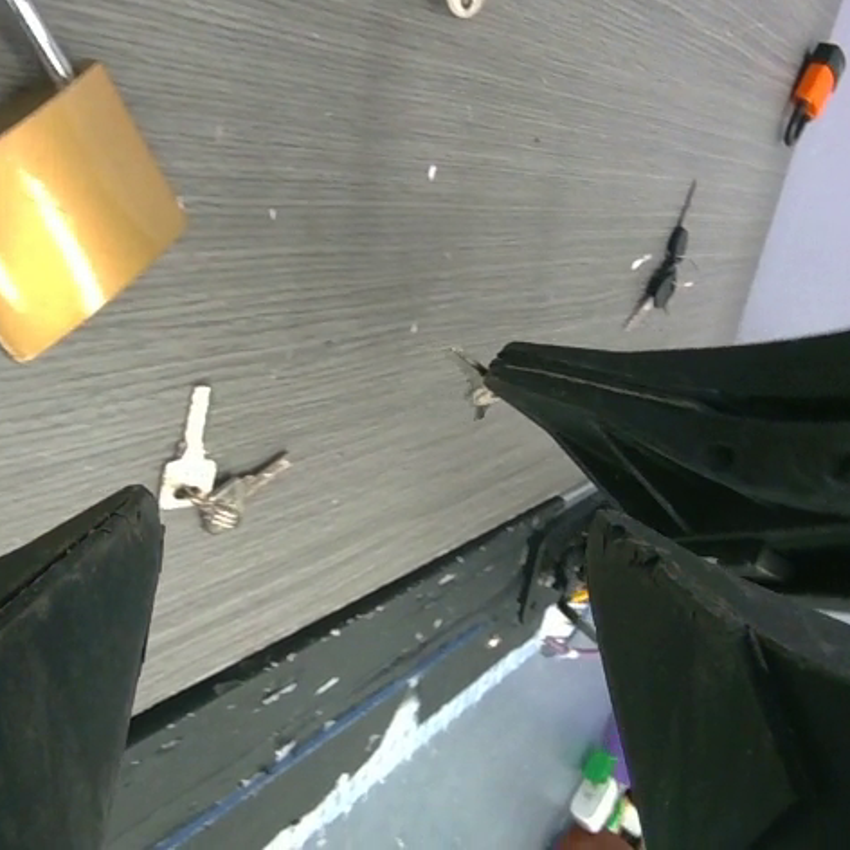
(1) If this photo were printed on thin paper and viewed through the back against a light, would the key located at (x=189, y=472) appear to the right or left of the padlock?
Solution: left
(2) If I poke the key located at (x=189, y=472) on its right side, will it slide toward the centre of the photo?
Solution: no
(3) If the photo were mistakenly rotated 180 degrees and then flipped top-to-bottom, which side of centre would the padlock be on, right or left?
Solution: right
(4) Suppose a haze effect is added that grows stronger toward the bottom of the picture; which of the key located at (x=189, y=472) or the padlock looks hazier?
Solution: the key
(5) Suppose the wrist-camera picture is spun 180 degrees. Of the key located at (x=189, y=472) or the padlock, which ends up closer to the image's bottom?
Solution: the padlock
